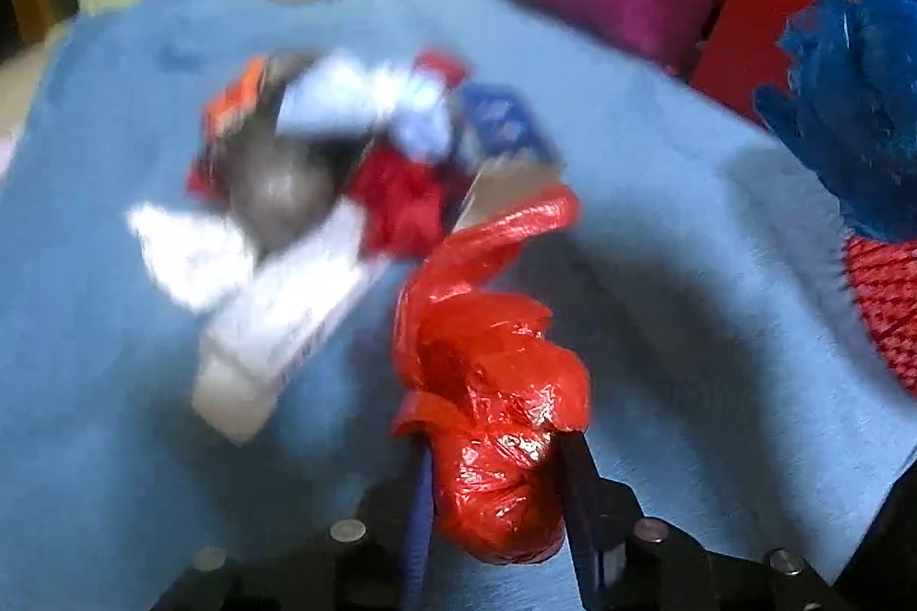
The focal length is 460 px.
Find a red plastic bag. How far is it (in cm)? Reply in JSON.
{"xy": [491, 393], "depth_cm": 11.5}
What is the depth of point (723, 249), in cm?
24.4
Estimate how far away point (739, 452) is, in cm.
17.5
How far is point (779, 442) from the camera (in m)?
0.180
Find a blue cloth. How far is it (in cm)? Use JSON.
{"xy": [716, 261], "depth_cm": 23.6}
